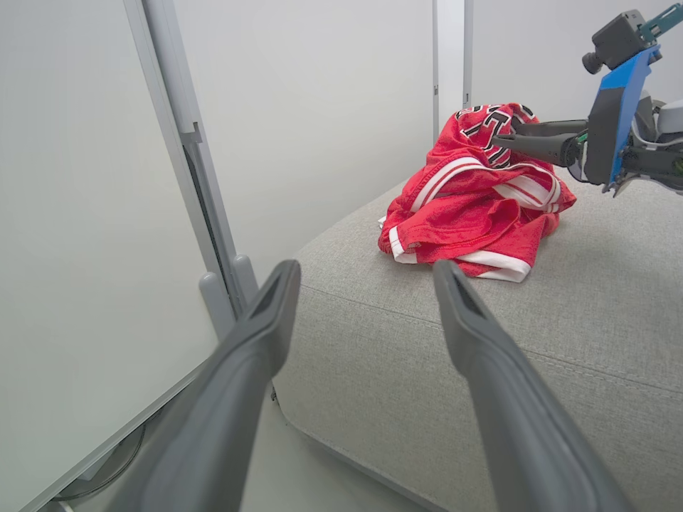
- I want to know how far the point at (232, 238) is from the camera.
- 71.0 cm.
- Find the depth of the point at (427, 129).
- 134.7 cm.
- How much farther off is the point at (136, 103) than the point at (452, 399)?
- 22.4 cm.
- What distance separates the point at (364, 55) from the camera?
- 92.9 cm.
